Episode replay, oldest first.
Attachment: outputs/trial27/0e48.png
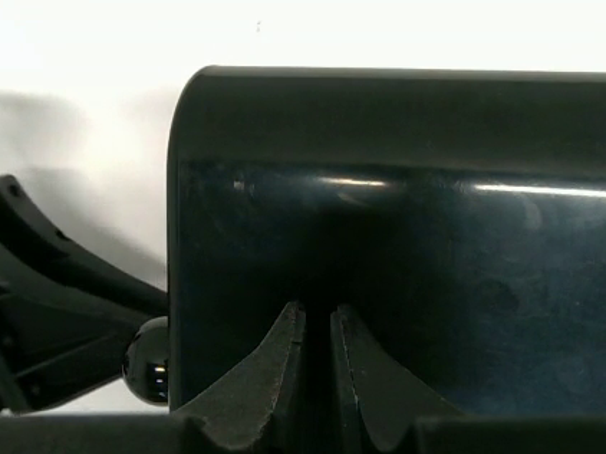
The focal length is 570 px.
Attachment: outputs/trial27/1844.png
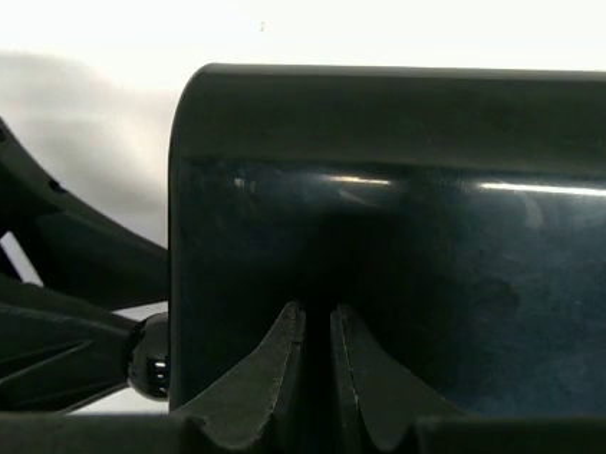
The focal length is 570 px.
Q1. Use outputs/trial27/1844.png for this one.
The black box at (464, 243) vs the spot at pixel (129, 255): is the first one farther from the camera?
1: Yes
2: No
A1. 2

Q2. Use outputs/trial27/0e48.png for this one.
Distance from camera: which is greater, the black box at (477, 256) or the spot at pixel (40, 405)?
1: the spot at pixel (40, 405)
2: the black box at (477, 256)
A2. 1

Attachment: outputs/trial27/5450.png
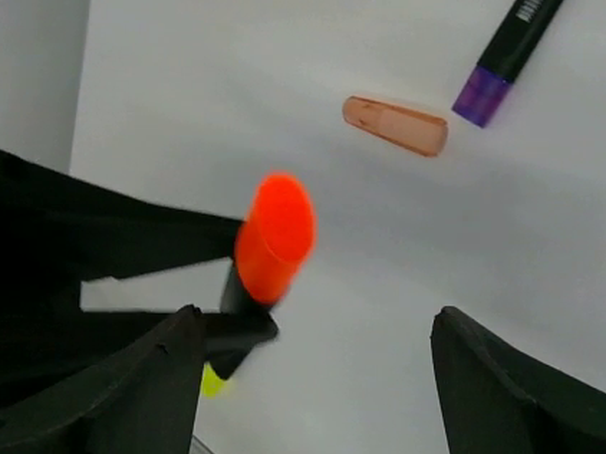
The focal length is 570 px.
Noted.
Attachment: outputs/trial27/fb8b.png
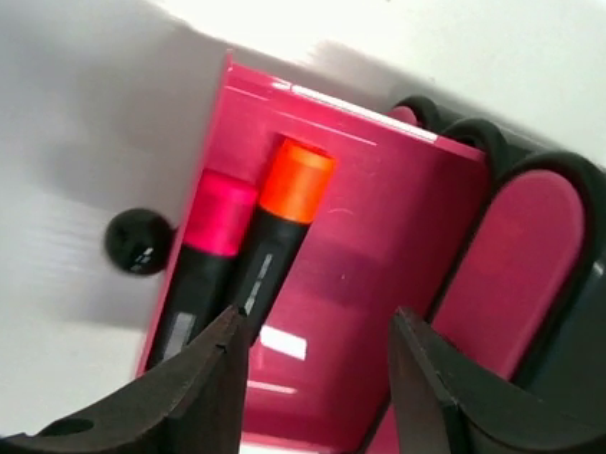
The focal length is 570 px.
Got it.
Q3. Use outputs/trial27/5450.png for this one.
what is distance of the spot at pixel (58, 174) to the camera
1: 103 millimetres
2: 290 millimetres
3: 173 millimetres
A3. 3

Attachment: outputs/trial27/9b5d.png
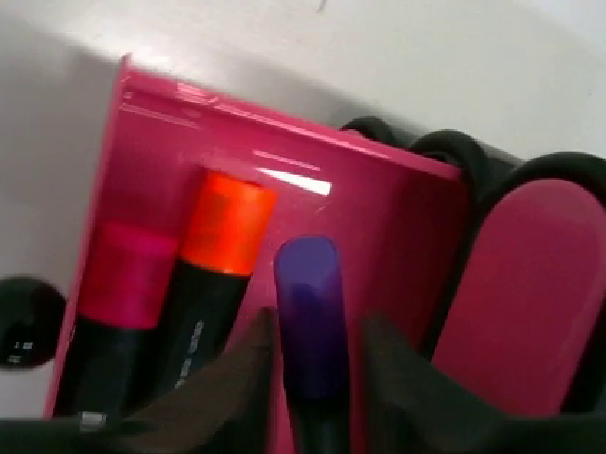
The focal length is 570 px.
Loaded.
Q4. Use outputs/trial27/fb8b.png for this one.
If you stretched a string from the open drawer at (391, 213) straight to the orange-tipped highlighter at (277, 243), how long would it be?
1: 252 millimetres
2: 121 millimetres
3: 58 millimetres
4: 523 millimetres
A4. 3

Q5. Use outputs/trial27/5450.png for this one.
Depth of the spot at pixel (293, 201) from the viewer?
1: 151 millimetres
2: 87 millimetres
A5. 1

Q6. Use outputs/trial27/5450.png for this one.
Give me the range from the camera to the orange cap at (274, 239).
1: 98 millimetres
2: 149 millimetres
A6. 2

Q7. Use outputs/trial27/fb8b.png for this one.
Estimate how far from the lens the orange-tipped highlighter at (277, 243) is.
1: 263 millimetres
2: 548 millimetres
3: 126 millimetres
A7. 1

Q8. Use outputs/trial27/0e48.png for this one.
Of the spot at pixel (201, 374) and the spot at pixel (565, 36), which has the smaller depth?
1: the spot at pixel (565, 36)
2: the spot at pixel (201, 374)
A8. 2

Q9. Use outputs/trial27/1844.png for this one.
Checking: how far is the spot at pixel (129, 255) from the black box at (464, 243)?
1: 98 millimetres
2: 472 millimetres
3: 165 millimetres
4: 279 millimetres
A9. 3

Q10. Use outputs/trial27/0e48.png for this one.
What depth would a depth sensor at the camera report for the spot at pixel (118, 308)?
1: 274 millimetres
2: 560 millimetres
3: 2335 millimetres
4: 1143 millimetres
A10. 1

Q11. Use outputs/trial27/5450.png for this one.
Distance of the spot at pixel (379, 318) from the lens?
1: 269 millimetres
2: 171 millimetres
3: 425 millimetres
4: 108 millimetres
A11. 3

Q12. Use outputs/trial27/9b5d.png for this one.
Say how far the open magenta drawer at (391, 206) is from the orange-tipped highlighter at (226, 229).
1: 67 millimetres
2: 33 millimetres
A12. 1

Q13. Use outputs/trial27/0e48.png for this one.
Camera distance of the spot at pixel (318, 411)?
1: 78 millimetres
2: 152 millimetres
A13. 2

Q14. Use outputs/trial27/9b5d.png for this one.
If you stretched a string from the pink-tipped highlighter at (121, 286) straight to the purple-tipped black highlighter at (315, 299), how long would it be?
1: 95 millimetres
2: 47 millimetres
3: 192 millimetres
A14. 1

